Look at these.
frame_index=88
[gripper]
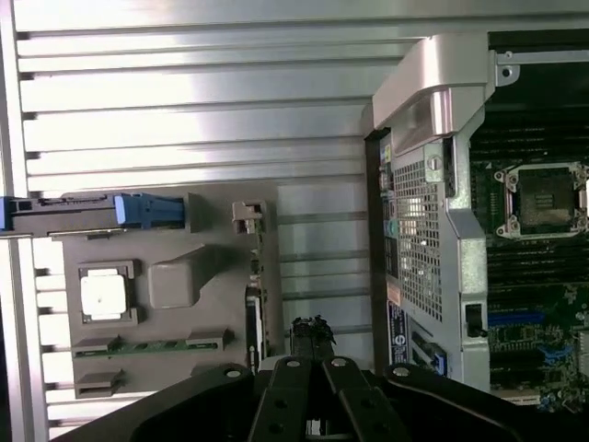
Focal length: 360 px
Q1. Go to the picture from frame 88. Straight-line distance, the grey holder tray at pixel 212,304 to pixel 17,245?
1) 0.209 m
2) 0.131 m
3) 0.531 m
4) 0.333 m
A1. 1

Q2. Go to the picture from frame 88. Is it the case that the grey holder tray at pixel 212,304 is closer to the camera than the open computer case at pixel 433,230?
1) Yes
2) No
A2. 2

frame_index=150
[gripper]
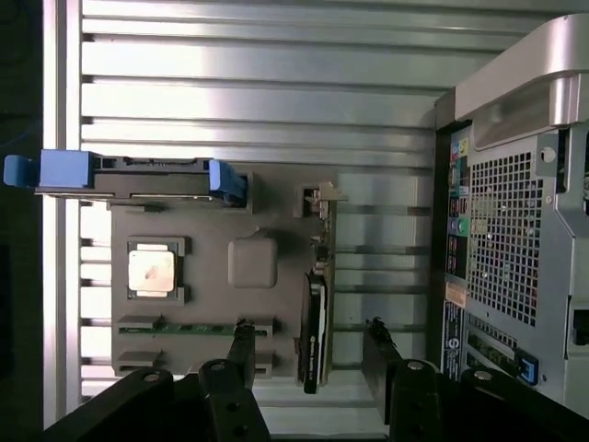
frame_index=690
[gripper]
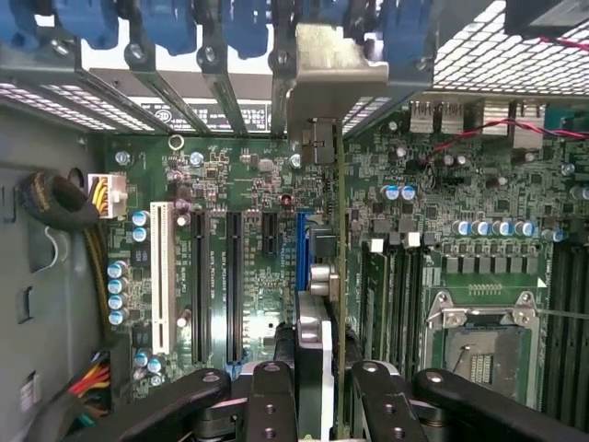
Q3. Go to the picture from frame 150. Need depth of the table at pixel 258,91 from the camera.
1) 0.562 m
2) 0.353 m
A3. 2

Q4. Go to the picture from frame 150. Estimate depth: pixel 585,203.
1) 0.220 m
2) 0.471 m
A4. 1

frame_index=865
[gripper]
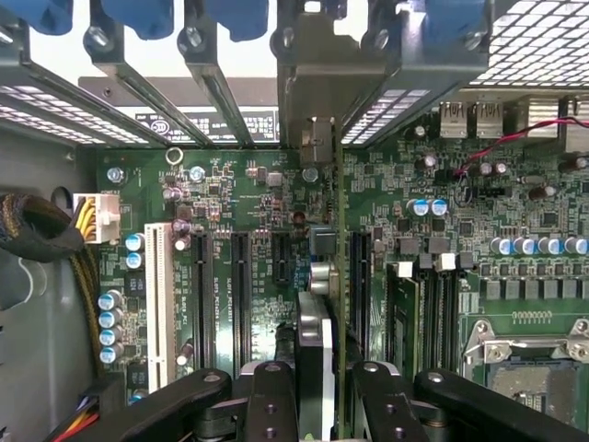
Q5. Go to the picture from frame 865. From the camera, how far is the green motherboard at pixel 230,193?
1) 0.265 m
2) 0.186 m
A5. 2

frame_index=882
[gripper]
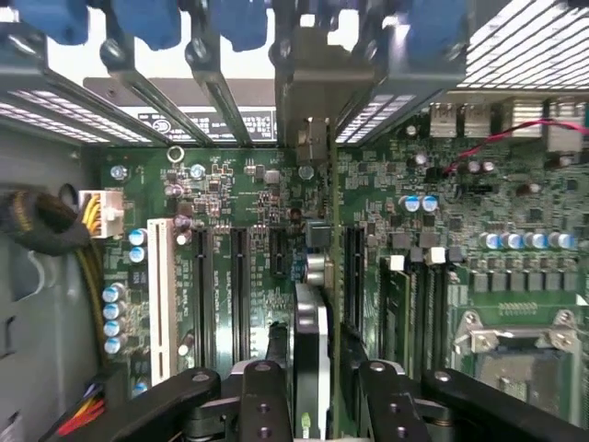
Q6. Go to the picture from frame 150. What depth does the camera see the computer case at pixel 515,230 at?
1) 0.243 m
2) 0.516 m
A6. 1

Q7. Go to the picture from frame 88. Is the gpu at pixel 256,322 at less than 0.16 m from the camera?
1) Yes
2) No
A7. 2

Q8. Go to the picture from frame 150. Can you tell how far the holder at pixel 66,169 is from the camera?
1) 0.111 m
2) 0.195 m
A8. 2

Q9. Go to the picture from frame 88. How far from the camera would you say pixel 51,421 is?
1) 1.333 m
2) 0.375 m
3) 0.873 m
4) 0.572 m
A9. 2

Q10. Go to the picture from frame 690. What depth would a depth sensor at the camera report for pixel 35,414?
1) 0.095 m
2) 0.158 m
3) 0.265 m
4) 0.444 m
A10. 2

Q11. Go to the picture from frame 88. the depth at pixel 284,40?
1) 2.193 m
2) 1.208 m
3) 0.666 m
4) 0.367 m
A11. 4

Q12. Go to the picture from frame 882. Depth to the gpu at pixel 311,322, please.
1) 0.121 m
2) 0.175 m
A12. 1

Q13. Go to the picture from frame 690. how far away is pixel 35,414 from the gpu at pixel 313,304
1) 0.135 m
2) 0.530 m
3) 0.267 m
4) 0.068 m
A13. 1

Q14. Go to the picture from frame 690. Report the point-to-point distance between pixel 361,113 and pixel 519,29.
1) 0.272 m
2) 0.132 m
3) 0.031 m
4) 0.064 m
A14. 4

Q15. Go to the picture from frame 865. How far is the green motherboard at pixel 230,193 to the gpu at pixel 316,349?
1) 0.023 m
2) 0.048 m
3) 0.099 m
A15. 3

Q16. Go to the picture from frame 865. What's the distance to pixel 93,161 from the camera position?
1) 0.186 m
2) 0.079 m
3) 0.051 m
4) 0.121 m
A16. 1

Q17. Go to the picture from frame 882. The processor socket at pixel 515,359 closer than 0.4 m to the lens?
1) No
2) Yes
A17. 2

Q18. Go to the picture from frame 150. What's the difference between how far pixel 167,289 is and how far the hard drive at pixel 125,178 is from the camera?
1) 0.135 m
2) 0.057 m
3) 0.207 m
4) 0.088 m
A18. 1

